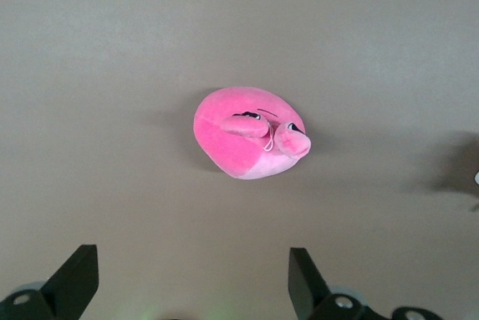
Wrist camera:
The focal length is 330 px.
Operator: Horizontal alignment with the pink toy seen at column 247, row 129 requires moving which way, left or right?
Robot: right
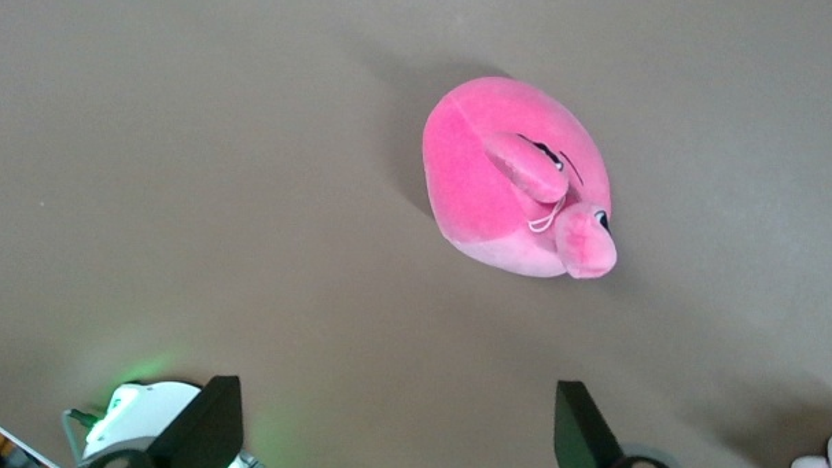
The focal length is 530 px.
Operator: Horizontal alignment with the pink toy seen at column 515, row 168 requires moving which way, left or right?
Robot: right
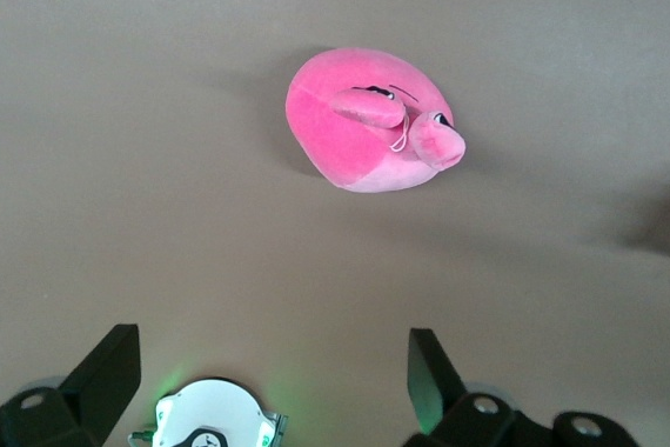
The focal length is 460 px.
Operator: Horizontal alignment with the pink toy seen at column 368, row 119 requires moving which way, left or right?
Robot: right
